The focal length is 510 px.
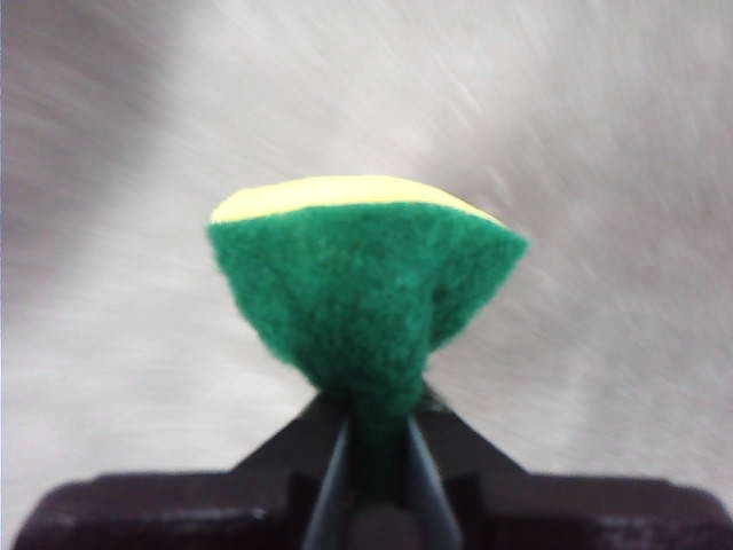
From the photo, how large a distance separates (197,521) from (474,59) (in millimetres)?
211

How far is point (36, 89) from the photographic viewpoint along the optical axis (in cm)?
22.7

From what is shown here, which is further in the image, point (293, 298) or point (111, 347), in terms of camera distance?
point (111, 347)

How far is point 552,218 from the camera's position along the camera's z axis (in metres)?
0.216

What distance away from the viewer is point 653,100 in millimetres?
219

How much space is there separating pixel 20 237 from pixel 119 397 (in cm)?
8.1

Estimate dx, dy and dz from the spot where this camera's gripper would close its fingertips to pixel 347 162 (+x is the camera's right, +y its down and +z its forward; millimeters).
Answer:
(-12, -74, 90)

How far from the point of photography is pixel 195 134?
0.225m

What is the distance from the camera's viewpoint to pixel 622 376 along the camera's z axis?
208mm

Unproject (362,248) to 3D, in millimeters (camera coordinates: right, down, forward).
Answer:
(-3, -5, 105)

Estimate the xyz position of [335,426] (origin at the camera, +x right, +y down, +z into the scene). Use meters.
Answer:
(-0.008, 0.029, 0.098)

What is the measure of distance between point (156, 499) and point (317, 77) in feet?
0.661

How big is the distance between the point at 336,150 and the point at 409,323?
5.40 inches

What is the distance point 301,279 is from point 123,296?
14.5 cm

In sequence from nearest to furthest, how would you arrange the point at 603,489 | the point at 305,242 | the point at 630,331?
the point at 603,489 < the point at 305,242 < the point at 630,331

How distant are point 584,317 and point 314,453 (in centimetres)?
15.6

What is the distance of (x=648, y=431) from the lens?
205 mm

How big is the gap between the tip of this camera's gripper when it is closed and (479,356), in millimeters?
90

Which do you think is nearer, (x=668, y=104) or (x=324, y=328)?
(x=324, y=328)

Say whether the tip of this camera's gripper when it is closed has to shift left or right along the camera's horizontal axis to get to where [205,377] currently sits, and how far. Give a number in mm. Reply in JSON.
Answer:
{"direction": "left", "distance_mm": 71}

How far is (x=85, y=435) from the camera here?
216 mm

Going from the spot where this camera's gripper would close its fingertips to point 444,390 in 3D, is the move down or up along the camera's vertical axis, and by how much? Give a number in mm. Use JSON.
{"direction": "down", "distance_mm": 21}

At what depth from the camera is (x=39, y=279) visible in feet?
0.726

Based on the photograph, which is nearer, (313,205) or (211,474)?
(211,474)

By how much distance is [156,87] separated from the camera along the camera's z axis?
0.227 m

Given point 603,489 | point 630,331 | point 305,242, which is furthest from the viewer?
point 630,331

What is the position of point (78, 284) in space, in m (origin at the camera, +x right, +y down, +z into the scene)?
(-0.126, 0.005, 0.221)
